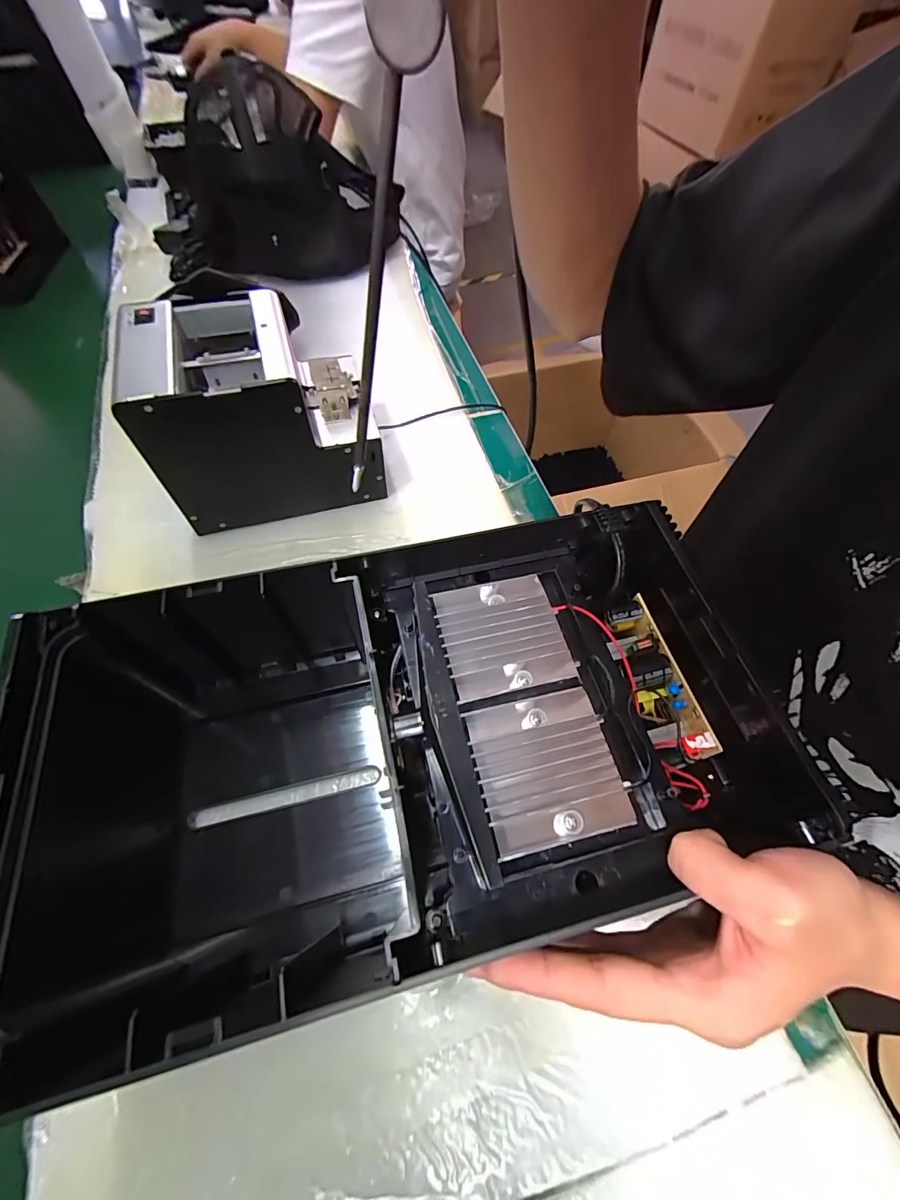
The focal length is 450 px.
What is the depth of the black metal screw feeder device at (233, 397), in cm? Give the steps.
Endpoints: (119, 425), (375, 425)
True size: about 23.1 cm
Size in the image = 375 - 119 = 256 px
Distance from the camera = focal length * true size / size in the image = 450 * 23.1 / 256 = 40.6 cm
